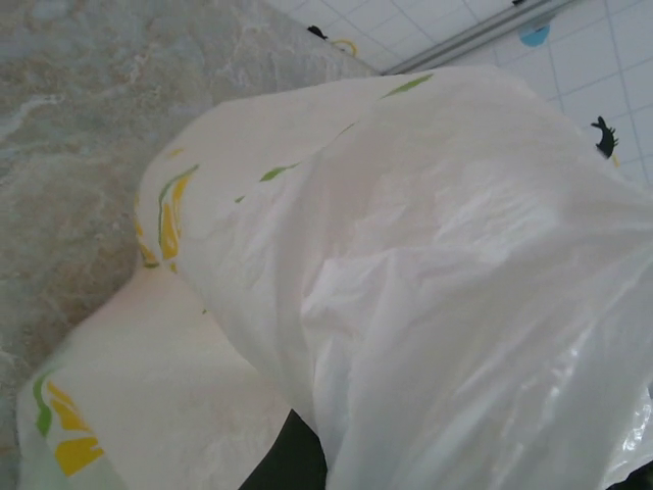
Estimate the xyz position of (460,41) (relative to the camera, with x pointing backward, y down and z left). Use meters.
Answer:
(-0.743, -0.385, -0.254)

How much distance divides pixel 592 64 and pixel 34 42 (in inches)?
30.03

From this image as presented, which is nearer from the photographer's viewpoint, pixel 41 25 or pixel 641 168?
pixel 41 25

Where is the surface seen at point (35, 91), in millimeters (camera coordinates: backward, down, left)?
(-284, -111, 208)

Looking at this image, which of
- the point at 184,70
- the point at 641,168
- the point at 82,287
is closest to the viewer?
the point at 82,287

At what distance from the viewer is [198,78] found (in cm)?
40.9

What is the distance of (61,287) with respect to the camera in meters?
0.273

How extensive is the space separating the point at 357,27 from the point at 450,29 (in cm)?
18.6

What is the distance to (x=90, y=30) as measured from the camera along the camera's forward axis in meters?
0.325

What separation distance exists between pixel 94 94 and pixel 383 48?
570mm

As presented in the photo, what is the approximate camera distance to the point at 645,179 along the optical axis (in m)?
0.624

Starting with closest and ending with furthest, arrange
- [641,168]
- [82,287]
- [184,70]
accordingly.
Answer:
[82,287]
[184,70]
[641,168]

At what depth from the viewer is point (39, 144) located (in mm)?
279

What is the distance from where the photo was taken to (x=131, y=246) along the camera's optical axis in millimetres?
318

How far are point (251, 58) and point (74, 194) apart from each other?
11.18 inches

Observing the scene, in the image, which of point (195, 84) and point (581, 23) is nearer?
point (195, 84)

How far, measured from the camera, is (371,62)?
2.562 feet

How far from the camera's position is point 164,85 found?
1.227ft

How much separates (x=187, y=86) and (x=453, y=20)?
528 mm

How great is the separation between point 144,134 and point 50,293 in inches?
6.10

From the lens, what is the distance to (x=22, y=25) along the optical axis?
28.7 centimetres

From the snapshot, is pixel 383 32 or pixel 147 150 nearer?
pixel 147 150

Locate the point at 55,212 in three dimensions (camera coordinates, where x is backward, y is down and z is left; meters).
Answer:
(-0.279, -0.024, 0.190)
